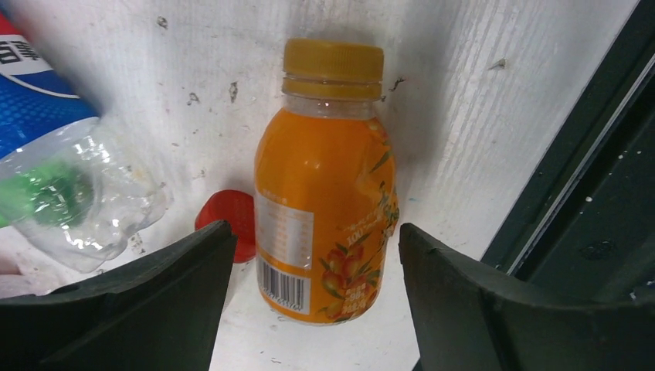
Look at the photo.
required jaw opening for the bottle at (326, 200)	58 mm
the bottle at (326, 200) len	113 mm
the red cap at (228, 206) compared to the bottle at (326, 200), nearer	The bottle
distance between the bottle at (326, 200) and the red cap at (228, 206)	78 mm
